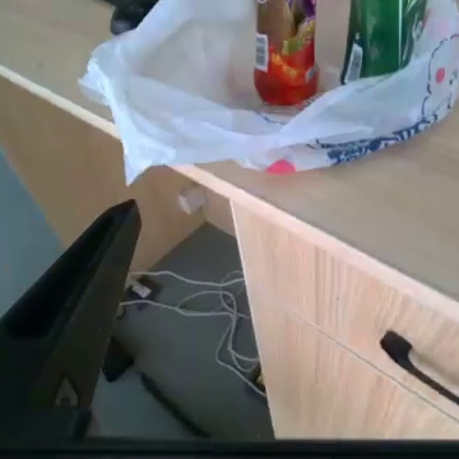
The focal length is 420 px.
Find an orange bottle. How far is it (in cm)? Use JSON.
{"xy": [284, 77], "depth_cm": 38.5}
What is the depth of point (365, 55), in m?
0.353
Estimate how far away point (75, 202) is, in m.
1.155
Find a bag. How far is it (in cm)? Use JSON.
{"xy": [168, 74], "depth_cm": 38.1}
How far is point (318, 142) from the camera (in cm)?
33.1
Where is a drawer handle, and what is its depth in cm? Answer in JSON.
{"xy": [395, 344], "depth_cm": 31.5}
